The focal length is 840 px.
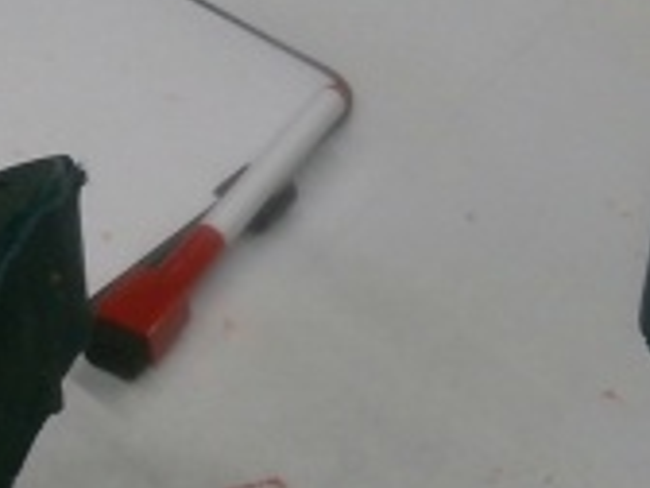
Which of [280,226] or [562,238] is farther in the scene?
[562,238]

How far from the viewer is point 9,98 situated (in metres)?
0.249

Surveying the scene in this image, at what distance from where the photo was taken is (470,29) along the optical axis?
0.350m

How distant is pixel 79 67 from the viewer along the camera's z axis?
26.6 cm

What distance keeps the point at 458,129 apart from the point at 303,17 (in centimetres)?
8.1

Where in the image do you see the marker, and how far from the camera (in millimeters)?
(230, 230), 230 millimeters

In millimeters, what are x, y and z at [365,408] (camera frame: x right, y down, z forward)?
(10, 39, 205)

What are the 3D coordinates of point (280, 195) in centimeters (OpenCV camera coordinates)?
(-1.3, -1.4, 24.5)

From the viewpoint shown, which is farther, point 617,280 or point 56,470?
point 617,280

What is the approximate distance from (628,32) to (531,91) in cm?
8.7

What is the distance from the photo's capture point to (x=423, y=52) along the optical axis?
1.083 ft

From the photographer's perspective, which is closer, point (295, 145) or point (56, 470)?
point (56, 470)

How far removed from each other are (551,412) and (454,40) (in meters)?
0.176

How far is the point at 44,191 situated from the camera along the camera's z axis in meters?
0.090

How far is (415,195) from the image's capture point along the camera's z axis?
0.266 meters

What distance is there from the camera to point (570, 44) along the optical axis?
36.0cm

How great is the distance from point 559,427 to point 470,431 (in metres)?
0.024

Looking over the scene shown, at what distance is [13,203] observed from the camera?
86mm
